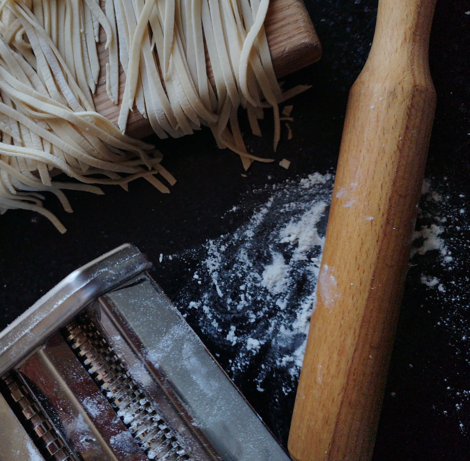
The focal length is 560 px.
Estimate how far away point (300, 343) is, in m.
0.329
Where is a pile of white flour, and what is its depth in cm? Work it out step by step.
Position in the image: (262, 282)
Endpoints: (230, 376), (298, 178)
Size in the image = √((298 - 230)² + (376 - 178)²) = 209 px
Actual size ≈ 12.5 cm
Depth = focal length · actual size / size in the image = 560 · 12.5 / 209 = 33.5 cm
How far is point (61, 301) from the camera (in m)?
0.258
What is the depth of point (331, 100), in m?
0.332
